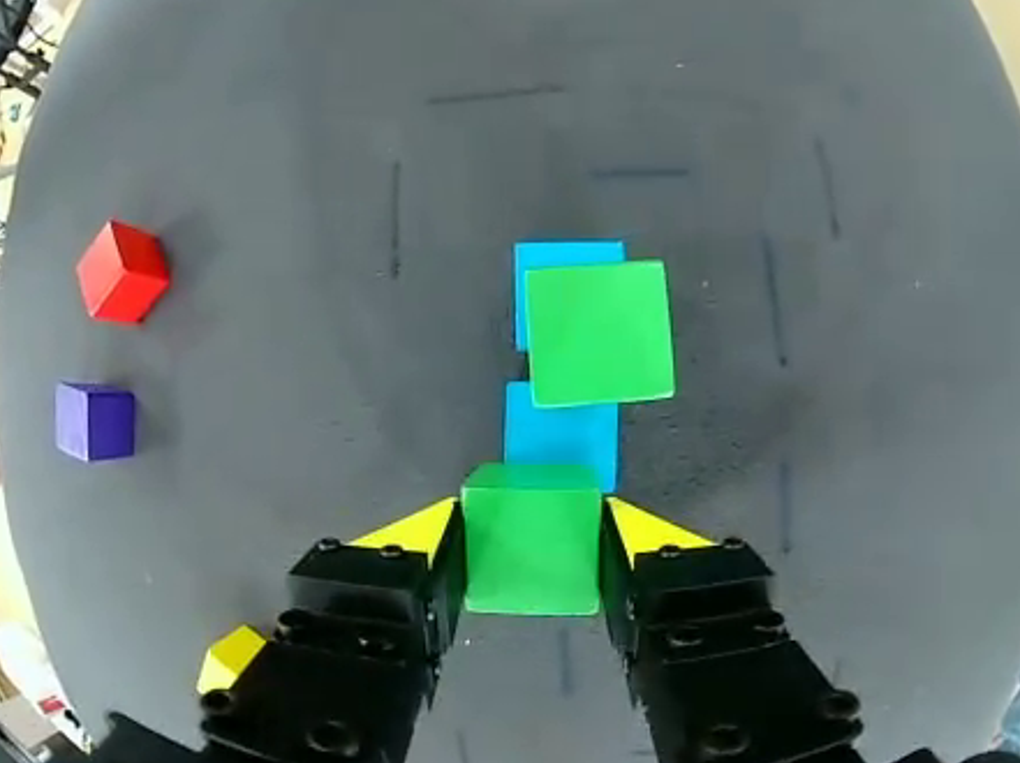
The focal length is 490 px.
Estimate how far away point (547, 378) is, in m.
0.10
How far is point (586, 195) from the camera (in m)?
0.16
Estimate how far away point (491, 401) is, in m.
0.16
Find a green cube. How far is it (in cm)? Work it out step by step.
Pixel: (597, 315)
Endpoints: (527, 339), (668, 329)
Size in pixels = √((668 - 527)² + (339 - 329)²) = 141 px
Physical size ≈ 2.9 cm
Depth = focal length · physical size / size in pixels = 490 · 2.9 / 141 = 10.1 cm
